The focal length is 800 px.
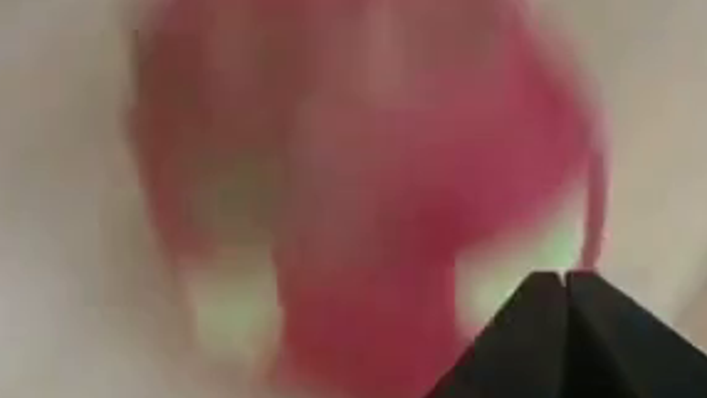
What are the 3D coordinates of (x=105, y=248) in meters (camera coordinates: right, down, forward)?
(-0.054, 0.011, 0.191)

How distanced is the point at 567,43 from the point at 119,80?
0.423ft

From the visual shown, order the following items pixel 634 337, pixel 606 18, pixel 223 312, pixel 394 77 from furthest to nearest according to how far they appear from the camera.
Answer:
pixel 606 18 > pixel 394 77 > pixel 223 312 > pixel 634 337

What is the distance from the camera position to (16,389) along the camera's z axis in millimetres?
179

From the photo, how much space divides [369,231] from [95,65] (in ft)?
0.247

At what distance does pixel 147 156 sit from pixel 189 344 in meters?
0.045

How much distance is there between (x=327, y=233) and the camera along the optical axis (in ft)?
0.660

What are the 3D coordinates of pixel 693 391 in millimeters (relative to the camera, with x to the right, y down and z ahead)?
(30, 17, 67)

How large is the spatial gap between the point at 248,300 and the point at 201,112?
0.154 ft

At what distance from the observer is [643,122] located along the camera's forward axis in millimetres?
244

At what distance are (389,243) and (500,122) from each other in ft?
0.165

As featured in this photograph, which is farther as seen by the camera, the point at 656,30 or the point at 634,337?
the point at 656,30

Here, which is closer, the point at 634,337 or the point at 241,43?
the point at 634,337

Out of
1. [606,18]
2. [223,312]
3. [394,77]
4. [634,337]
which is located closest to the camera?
[634,337]

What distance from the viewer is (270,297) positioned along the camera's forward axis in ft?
0.642

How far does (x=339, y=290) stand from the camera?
198 mm

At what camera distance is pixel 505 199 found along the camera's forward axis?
21.9 centimetres

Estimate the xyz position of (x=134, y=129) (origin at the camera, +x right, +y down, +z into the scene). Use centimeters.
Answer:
(-5.0, -1.6, 19.9)

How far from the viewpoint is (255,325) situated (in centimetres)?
19.5

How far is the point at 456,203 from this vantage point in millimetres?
213

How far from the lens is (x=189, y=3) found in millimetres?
210

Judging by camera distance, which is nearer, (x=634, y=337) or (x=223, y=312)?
(x=634, y=337)
